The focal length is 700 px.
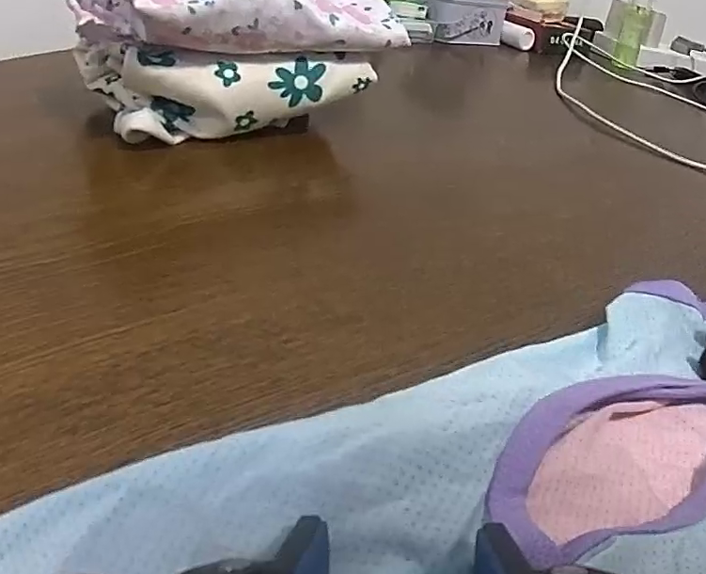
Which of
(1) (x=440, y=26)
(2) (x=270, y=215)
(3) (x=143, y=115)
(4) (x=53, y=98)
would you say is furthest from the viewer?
(1) (x=440, y=26)

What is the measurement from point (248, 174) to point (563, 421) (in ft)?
0.722

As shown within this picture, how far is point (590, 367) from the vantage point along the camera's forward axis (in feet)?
0.789

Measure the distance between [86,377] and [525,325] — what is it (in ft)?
0.551

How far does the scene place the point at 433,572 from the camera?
154 mm

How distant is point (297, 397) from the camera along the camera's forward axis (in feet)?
0.718

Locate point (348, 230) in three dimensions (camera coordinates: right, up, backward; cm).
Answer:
(-0.2, 2.6, -32.1)

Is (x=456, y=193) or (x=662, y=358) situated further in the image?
(x=456, y=193)

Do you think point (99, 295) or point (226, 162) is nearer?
point (99, 295)

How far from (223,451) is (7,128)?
1.043 ft

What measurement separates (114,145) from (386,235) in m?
0.172

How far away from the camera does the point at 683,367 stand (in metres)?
0.249

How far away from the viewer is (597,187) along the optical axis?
427mm

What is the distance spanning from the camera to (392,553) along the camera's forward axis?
15.7cm

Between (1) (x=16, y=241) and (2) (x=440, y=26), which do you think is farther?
(2) (x=440, y=26)

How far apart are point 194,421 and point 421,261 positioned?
0.138 metres

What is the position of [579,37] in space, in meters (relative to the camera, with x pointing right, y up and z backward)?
(0.287, 0.333, -0.839)

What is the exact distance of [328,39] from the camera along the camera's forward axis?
1.246ft

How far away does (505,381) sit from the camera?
22.4 cm

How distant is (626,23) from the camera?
0.848 metres

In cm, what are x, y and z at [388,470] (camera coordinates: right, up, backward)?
(0.9, -4.8, -18.0)

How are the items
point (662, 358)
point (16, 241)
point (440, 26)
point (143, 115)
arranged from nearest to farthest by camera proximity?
point (662, 358)
point (16, 241)
point (143, 115)
point (440, 26)

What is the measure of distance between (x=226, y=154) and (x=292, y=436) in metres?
0.232
